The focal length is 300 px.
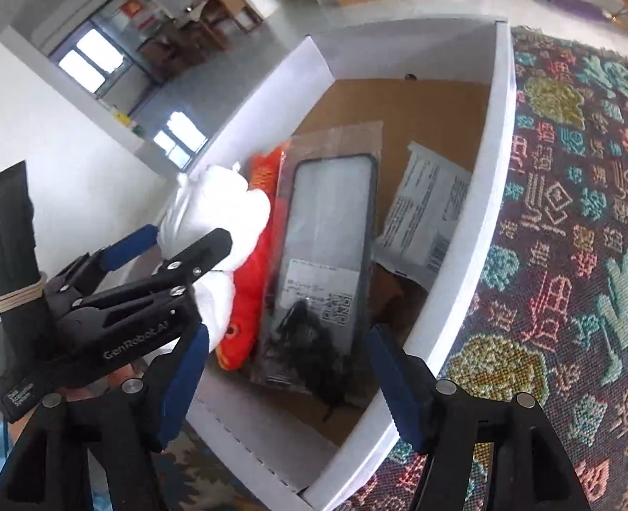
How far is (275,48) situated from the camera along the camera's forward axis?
6.953 feet

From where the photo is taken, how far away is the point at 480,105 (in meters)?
0.262

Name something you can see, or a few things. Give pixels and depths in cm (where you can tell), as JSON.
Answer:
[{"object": "patterned woven cloth", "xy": [577, 221]}, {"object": "towel", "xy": [218, 211], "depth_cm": 20.5}, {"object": "box", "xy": [457, 293]}, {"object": "orange plush fish", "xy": [251, 297], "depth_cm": 24.0}, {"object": "white packet", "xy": [428, 211]}]

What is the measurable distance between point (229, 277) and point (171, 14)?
4.733m

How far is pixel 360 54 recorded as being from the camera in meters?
0.335

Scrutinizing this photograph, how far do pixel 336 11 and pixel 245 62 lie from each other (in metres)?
0.991

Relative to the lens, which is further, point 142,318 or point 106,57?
point 106,57

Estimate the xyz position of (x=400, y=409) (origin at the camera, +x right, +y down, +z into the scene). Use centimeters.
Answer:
(2.7, 4.7, 7.9)

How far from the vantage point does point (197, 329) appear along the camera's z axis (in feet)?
0.337

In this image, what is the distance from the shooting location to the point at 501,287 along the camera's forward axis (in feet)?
0.631

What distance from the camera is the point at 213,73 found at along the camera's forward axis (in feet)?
8.133

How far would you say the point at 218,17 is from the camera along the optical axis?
2.780 metres

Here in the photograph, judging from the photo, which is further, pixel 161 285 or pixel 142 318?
pixel 161 285

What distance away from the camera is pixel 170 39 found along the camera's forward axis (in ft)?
9.587

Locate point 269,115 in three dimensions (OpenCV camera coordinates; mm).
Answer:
(-61, -204, 392)

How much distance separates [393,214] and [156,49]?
15.042 ft

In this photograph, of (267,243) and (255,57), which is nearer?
(267,243)

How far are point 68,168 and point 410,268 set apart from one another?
1.869 metres
